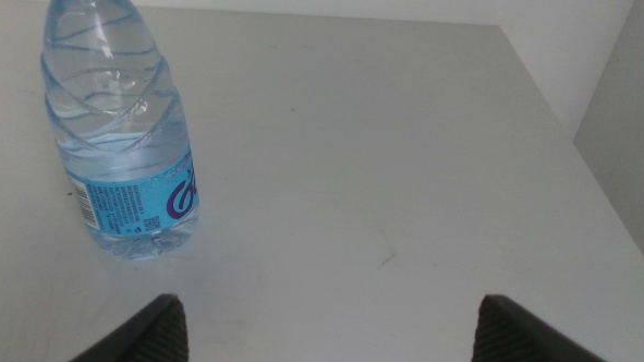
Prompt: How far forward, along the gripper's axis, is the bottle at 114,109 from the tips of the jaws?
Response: around 12.3 centimetres

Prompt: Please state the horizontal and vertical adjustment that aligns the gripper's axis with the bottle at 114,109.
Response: left 9.4 centimetres; up 3.0 centimetres

